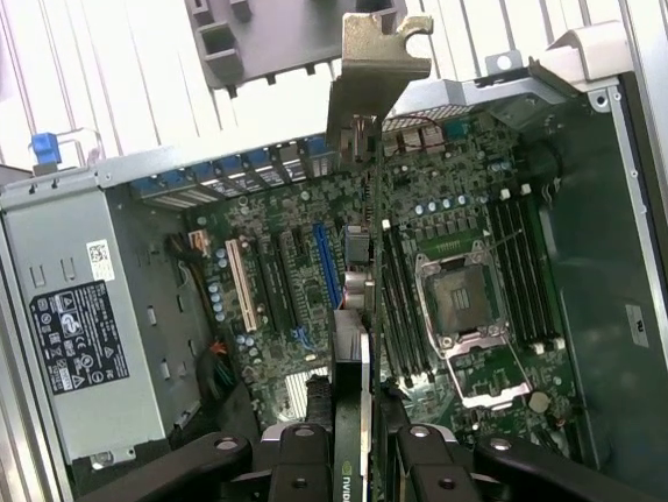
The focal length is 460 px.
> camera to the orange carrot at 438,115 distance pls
orange carrot not found
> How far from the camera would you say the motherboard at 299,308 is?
around 0.434 metres
